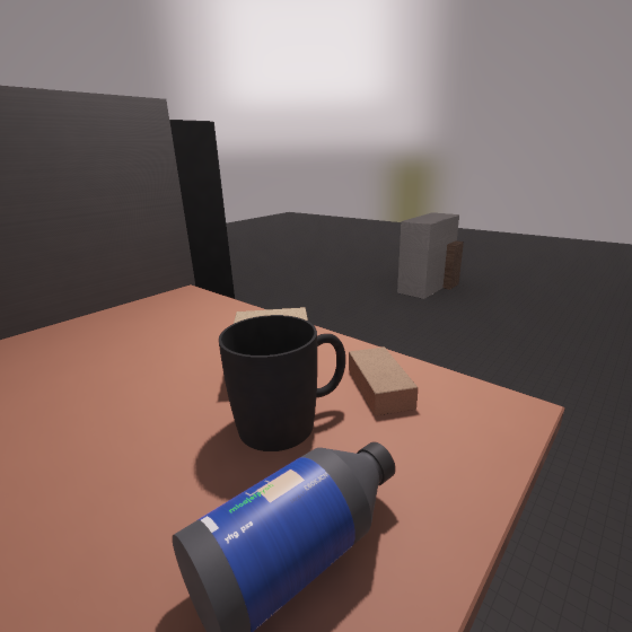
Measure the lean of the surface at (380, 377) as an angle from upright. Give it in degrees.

90 degrees

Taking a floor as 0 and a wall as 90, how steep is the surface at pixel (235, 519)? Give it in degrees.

2 degrees

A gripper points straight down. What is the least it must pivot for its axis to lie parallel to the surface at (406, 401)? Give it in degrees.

0 degrees

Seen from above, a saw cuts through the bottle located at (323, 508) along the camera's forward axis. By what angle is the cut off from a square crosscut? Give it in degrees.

40 degrees

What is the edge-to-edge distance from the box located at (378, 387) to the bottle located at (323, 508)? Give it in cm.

9.0 centimeters

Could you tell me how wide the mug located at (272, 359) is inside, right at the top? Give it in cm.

8.7 centimeters

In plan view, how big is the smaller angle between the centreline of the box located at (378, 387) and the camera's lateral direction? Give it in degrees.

78 degrees

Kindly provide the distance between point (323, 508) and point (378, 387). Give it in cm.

19.0 centimeters

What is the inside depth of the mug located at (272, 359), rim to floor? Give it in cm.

10.0 centimeters

